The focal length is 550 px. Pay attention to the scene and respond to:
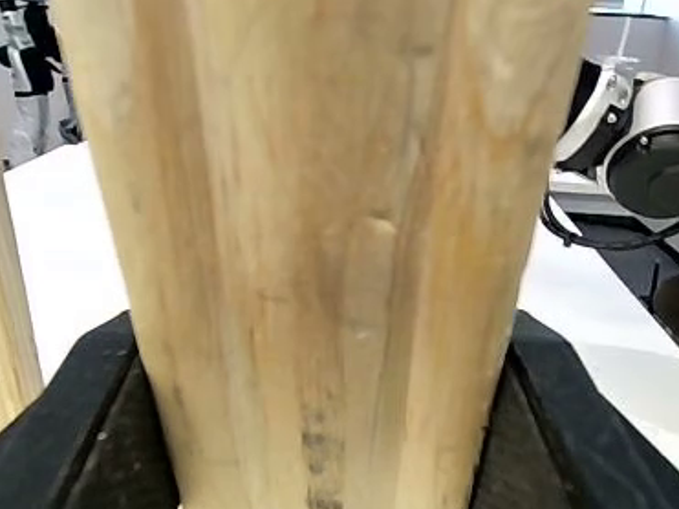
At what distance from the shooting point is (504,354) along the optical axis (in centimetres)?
6.8

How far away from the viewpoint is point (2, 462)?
57 millimetres

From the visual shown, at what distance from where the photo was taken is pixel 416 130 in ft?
0.179

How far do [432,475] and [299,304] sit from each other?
31 millimetres

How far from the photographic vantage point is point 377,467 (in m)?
0.073

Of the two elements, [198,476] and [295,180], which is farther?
[198,476]

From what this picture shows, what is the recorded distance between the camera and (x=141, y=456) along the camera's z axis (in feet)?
0.225

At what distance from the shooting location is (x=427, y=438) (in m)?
0.071

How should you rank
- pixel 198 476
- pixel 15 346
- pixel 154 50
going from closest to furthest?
pixel 154 50, pixel 198 476, pixel 15 346

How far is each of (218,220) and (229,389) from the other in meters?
0.023

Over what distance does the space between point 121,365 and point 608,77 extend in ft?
1.151

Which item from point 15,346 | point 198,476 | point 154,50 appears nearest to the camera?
point 154,50

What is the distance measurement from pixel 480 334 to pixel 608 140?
1.083 feet

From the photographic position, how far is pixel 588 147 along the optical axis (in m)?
0.352

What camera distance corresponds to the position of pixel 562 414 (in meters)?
0.061

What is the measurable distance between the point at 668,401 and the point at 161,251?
14.56 inches

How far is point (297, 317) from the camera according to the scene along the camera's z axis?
0.206 feet

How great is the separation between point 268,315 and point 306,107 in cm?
2.4

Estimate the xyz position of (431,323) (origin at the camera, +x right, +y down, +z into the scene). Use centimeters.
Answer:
(1.0, 0.8, 6.3)

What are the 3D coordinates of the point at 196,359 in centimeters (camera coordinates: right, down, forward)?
(-1.7, 1.3, 6.7)

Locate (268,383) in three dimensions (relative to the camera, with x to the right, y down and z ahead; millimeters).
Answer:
(-9, 16, 68)

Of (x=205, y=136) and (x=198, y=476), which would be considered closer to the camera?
(x=205, y=136)
